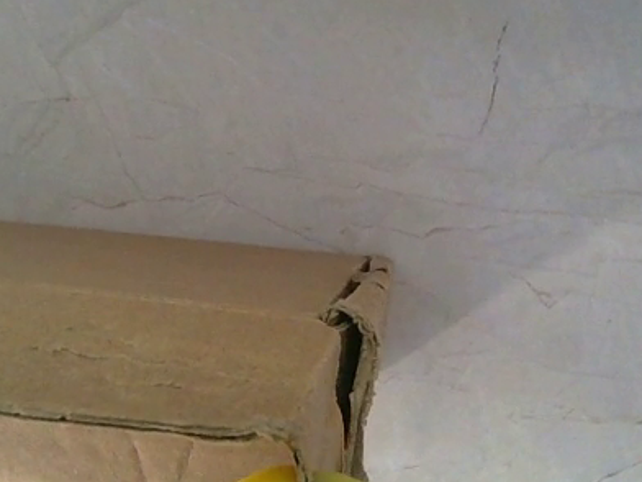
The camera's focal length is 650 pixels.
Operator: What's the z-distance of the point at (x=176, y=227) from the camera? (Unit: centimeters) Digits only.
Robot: 28
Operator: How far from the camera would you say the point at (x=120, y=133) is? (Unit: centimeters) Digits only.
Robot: 29
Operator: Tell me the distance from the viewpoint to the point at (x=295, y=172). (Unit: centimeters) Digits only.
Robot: 28
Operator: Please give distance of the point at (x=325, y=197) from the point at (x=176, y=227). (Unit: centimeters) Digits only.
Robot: 7
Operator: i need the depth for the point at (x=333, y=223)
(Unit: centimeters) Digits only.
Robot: 27
